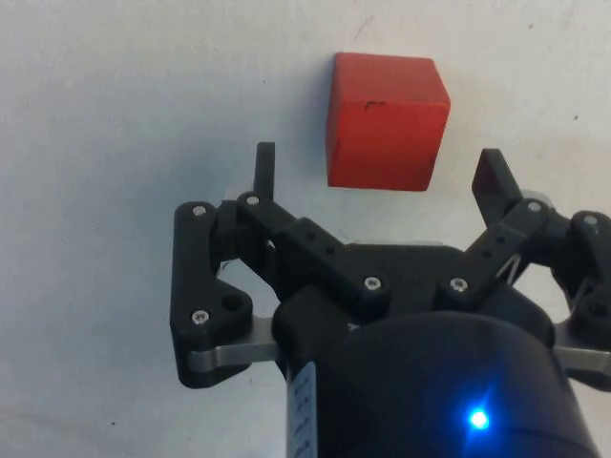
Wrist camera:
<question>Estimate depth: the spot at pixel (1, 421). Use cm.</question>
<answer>49.5 cm</answer>
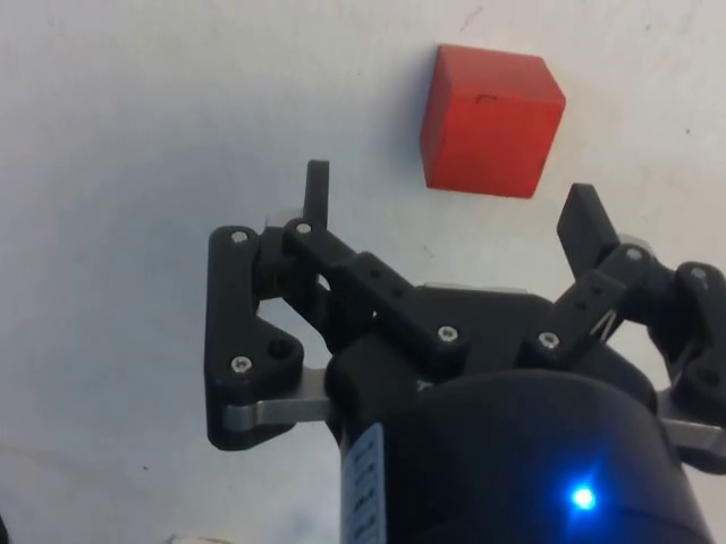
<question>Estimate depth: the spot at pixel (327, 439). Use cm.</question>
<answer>49.9 cm</answer>
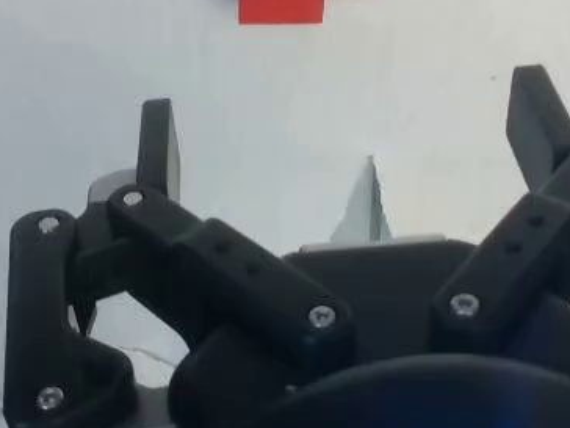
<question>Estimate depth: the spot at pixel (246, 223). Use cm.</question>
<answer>74.7 cm</answer>
